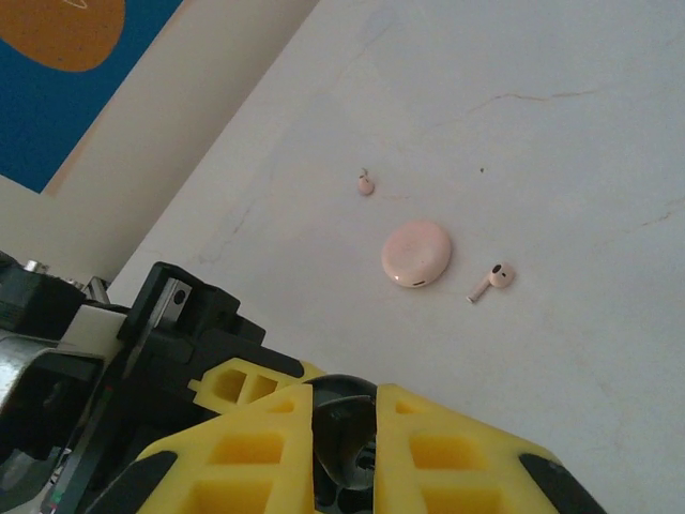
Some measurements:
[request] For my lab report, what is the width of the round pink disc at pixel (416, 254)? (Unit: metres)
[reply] 0.049 m
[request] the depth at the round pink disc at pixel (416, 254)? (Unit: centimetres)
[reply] 28.3 cm
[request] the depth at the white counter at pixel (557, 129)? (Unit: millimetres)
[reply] 284 mm
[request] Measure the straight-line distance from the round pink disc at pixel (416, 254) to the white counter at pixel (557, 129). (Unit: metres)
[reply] 0.128 m
